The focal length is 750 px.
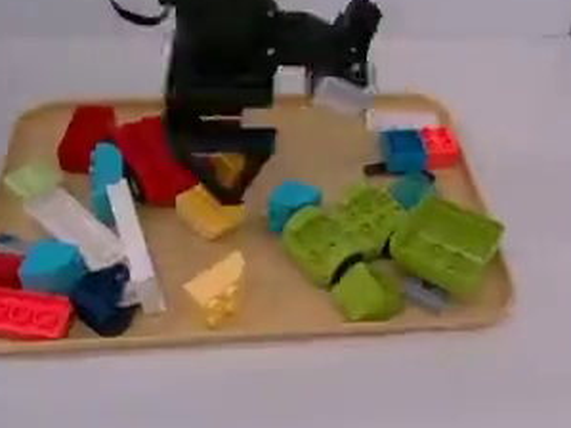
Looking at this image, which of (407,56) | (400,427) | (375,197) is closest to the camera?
(400,427)

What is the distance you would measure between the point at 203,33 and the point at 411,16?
40.4 cm

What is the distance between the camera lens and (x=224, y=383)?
48.3 cm

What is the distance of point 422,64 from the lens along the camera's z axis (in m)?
0.760

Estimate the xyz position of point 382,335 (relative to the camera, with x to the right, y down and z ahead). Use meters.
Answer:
(0.067, 0.083, 0.511)

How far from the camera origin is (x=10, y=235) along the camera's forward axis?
21.83 inches

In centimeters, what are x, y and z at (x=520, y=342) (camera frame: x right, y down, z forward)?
(16.2, 8.9, 50.6)

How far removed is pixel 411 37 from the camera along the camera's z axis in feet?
2.622

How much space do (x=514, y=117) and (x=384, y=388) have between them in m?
0.335

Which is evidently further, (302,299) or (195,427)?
(302,299)

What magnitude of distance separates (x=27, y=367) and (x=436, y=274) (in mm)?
272

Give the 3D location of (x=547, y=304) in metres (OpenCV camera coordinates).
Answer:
(0.190, 0.066, 0.532)

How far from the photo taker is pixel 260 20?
0.448 metres

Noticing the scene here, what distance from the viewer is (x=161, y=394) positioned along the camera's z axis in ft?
1.566

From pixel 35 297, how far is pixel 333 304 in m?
0.198

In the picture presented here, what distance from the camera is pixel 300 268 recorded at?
54.9cm

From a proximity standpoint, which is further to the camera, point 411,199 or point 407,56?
point 407,56

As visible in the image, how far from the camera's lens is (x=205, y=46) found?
44.9cm

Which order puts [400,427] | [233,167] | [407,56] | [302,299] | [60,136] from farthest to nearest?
[407,56] → [60,136] → [302,299] → [233,167] → [400,427]

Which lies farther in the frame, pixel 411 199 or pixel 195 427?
pixel 411 199

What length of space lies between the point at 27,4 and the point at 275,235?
1.282 feet

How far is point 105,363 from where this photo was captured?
1.619ft

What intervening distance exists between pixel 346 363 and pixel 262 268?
0.324ft
